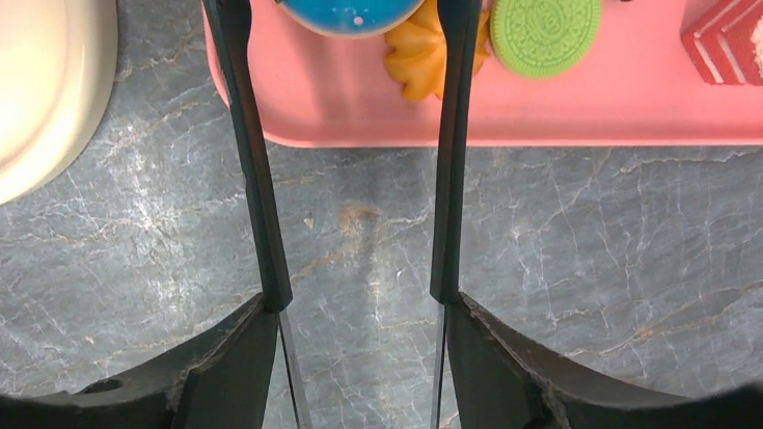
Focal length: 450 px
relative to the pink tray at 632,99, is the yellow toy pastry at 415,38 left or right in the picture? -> Left.
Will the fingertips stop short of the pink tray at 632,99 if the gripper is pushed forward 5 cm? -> Yes.
